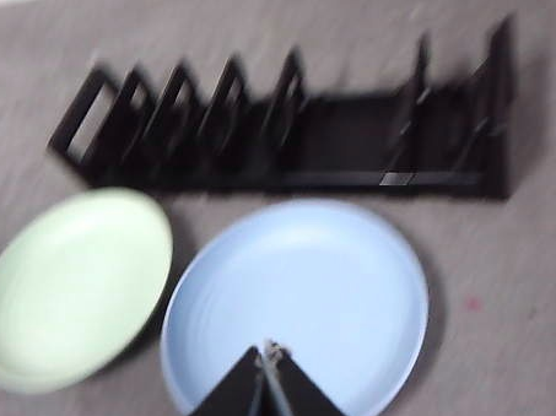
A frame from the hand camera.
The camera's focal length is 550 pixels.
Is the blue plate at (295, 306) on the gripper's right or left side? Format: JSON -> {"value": "right"}
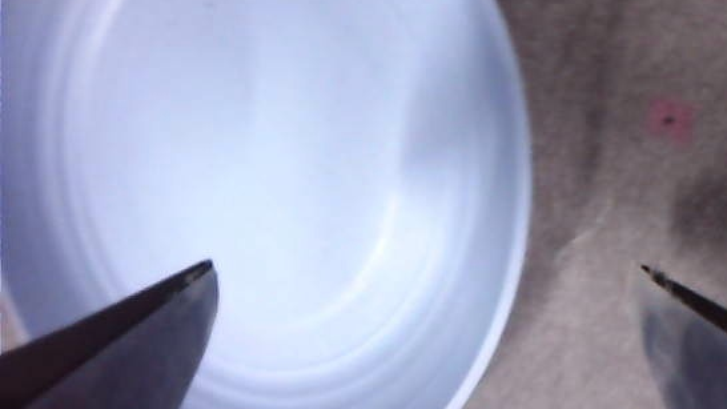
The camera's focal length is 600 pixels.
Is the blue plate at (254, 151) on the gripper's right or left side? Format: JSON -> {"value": "left"}
